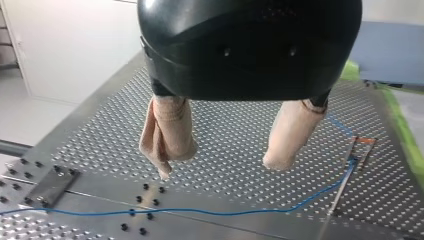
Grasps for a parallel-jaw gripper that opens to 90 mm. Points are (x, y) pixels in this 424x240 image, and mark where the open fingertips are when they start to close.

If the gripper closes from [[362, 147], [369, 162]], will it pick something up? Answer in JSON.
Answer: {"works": true}

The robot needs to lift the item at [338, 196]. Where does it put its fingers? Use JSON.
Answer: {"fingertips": [[338, 147], [378, 161]]}

